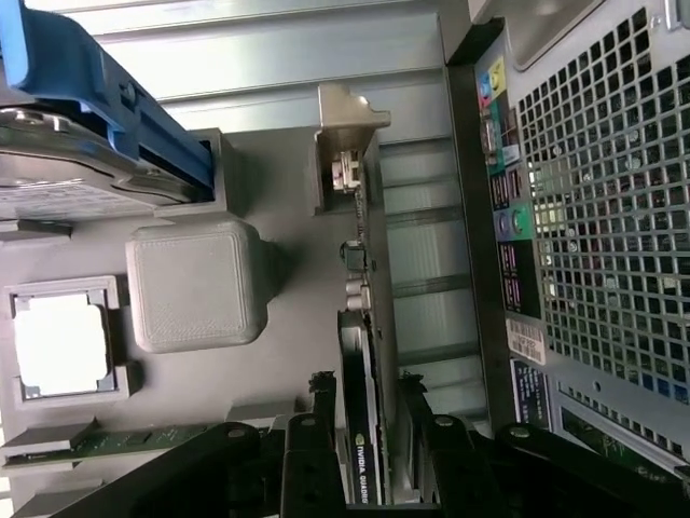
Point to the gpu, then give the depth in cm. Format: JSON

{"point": [369, 271], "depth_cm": 15.9}

